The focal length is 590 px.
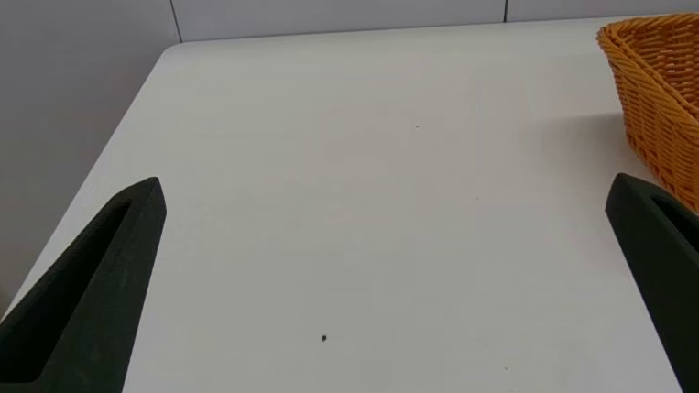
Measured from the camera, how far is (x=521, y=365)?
13.36 inches

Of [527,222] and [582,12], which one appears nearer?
[527,222]

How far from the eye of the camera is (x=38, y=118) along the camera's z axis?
767mm

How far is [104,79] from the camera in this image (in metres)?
0.738

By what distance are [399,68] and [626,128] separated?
0.764 feet

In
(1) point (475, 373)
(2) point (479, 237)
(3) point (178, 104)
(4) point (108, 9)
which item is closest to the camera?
(1) point (475, 373)

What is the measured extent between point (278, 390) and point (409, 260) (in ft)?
0.427

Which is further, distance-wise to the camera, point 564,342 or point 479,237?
point 479,237

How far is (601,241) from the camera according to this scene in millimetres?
416

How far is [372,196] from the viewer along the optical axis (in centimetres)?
46.7

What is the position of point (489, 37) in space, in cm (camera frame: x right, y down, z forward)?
(16.1, -18.2, 68.2)

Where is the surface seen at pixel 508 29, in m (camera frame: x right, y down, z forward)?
(0.187, -0.195, 0.698)

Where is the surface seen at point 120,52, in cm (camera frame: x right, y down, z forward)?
(-27.5, -17.3, 71.7)

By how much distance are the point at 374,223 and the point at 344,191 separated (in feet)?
0.144

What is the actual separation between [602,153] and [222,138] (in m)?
0.333

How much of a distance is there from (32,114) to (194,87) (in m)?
0.284

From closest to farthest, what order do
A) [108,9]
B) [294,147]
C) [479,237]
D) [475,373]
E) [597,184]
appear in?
[475,373] → [479,237] → [597,184] → [294,147] → [108,9]

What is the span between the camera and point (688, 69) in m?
0.510

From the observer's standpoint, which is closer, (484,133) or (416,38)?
(484,133)

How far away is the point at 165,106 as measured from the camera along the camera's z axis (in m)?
0.594

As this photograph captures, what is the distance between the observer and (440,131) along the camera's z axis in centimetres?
53.6

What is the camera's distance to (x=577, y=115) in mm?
544

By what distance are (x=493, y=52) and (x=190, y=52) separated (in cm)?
34.5
